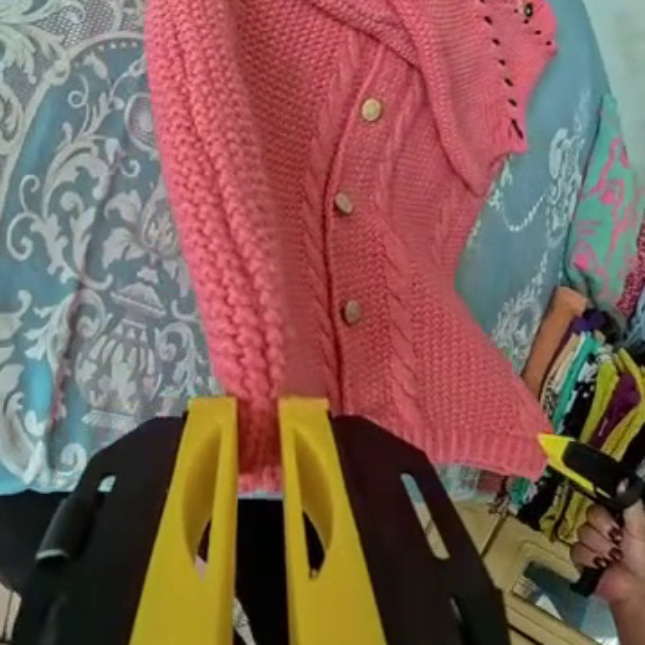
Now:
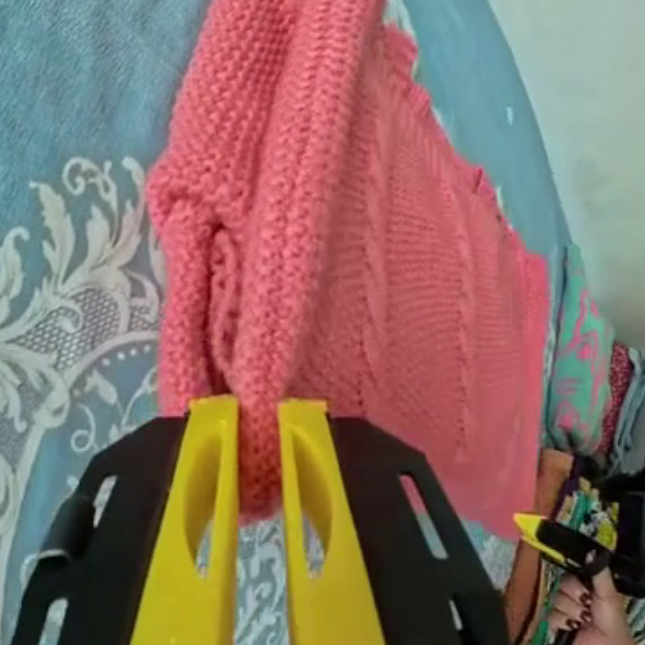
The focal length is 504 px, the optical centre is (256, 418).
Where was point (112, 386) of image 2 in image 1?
[104, 65]
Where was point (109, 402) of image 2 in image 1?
[100, 76]
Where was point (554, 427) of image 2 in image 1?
[569, 266]
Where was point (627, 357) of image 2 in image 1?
out of view
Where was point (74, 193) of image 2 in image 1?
out of view
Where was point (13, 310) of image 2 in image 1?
[35, 4]
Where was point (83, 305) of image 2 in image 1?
[86, 7]
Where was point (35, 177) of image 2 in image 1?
out of view
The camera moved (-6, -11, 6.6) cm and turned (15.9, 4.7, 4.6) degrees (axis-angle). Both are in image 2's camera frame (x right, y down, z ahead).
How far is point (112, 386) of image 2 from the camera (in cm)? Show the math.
In image 1: (104, 65)
Lens distortion: too large to triangulate
Depth by eye ≈ 21.6 cm
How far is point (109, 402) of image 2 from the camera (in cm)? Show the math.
In image 1: (100, 76)
Lens distortion: too large to triangulate
Depth by eye ≈ 21.5 cm
